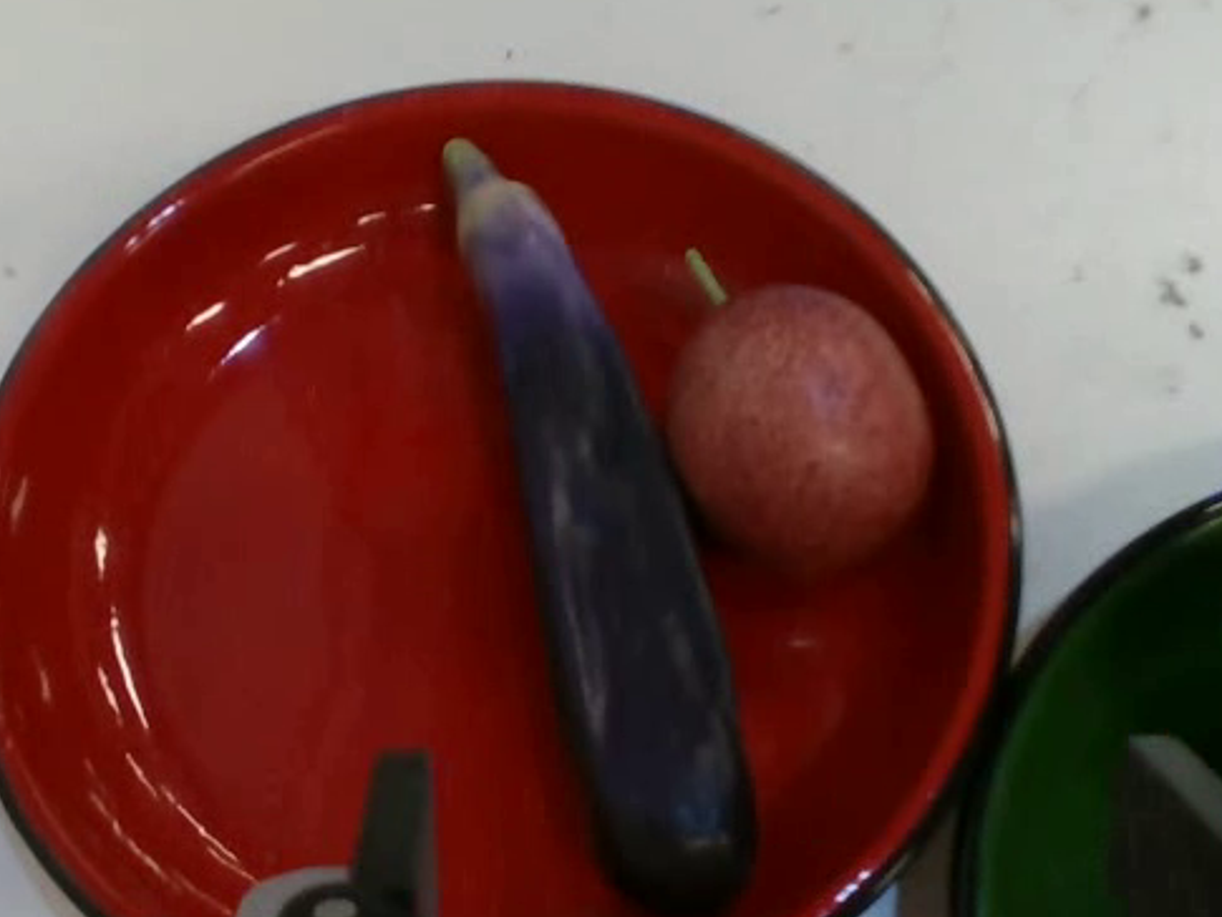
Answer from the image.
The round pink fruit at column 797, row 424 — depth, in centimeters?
Around 32.3 cm.
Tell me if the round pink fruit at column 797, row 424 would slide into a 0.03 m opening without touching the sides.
No.
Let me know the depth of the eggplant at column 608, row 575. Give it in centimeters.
Around 33.4 cm.
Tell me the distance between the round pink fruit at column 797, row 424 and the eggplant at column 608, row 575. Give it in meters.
Around 0.052 m.
